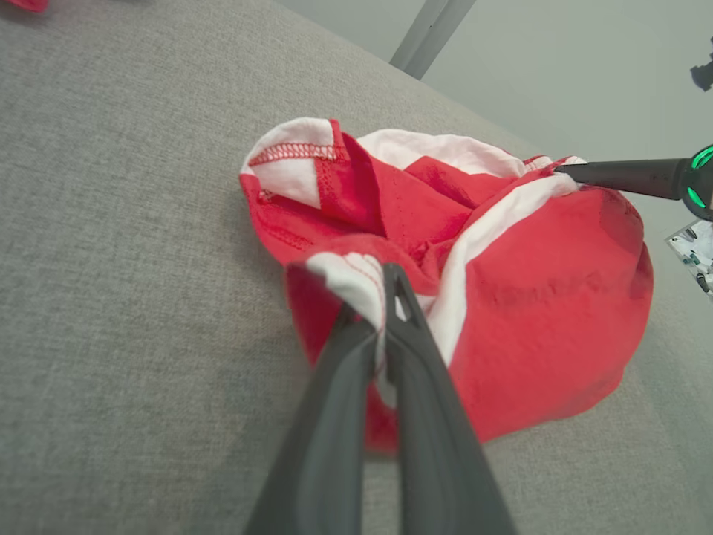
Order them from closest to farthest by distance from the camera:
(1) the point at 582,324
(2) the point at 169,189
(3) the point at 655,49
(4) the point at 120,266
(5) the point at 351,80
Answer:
1. (4) the point at 120,266
2. (2) the point at 169,189
3. (1) the point at 582,324
4. (5) the point at 351,80
5. (3) the point at 655,49

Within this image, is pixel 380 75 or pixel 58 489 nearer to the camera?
pixel 58 489

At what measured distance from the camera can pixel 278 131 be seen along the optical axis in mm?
137

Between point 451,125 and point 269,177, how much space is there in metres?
0.23

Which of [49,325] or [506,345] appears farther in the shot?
[506,345]

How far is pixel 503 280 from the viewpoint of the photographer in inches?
6.17

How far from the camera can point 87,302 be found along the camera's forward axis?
0.11 metres

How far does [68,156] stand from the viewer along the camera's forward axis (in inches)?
4.93

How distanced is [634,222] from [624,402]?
0.12m

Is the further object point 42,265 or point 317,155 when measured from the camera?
point 317,155

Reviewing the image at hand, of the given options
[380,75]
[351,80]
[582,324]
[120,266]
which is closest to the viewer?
[120,266]

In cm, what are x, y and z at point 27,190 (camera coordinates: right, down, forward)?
(-10.5, -2.4, 11.3)

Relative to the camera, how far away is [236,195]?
0.15 m

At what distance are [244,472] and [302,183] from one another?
10.4 centimetres

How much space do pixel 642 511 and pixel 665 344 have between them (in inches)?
6.57

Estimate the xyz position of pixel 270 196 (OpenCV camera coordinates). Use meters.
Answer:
(-0.035, -0.029, 0.148)

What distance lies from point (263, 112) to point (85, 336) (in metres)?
0.14

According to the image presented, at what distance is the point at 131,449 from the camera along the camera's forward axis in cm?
9.7

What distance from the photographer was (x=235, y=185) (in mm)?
154

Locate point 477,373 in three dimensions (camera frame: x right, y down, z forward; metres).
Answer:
(0.046, 0.040, 0.137)

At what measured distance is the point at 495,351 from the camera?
14.5 centimetres

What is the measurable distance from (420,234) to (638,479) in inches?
7.29

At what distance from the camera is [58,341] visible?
0.10 metres
